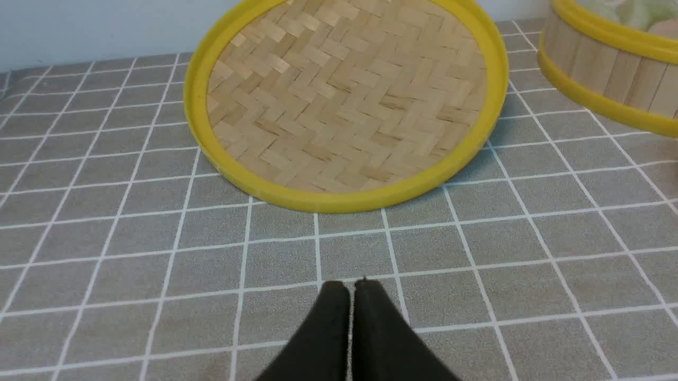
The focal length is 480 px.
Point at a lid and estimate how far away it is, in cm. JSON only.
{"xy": [344, 106], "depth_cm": 40.4}
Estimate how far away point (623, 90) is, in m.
0.38
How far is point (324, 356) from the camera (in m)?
0.08
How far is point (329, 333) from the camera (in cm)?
8.9
